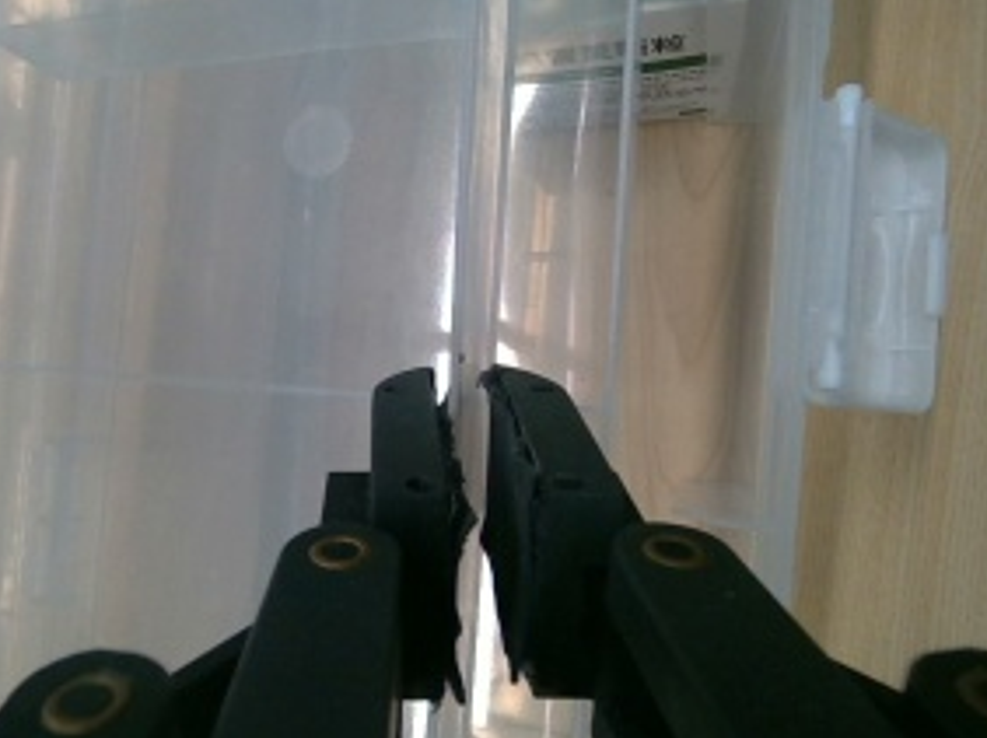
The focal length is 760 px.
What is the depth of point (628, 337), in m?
0.26
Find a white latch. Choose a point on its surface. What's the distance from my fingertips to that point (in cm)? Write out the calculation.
Where the fingertips would meet: pixel (451, 437), depth ≈ 11.4 cm
White latch: pixel (876, 225), depth ≈ 18.1 cm
Ahead = object depth - fingertip depth = 18.1 - 11.4 = 6.7 cm
Right of the fingertips ≈ 10.8 cm
Down from the fingertips ≈ -4.6 cm
Straight-line distance = √(ahead² + right² + down²) = √(6.7² + 10.8² + (-4.6)²) = 13.5 cm
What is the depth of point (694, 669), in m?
0.06
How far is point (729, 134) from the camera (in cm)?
25.1
